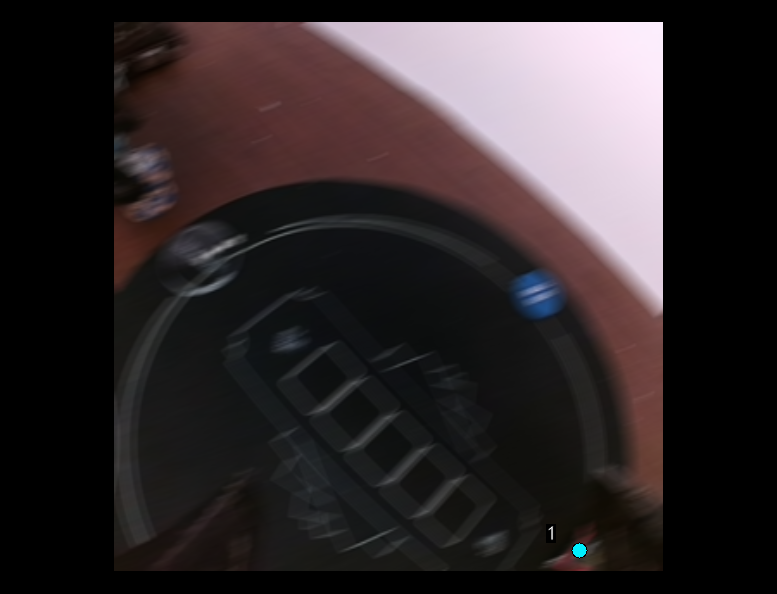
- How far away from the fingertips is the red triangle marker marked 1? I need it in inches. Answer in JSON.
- {"estimate_in": 10.6}
